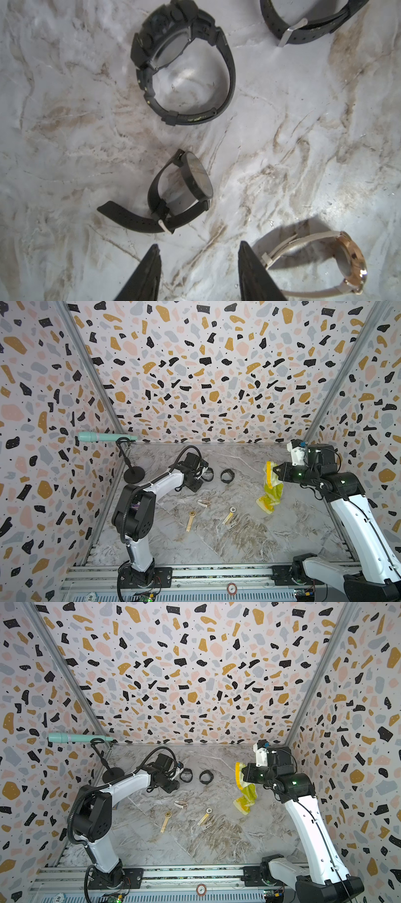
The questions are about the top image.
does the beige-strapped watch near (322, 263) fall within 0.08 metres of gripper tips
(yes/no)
no
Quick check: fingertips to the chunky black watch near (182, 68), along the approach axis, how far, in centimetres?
About 11.1 centimetres, forward only.
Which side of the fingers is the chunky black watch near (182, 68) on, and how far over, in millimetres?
Looks like 13 millimetres left.
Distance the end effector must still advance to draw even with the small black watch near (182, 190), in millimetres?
66 millimetres in the pointing direction.
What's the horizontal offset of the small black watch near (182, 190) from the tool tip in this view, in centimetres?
Should be 1.3 centimetres left.
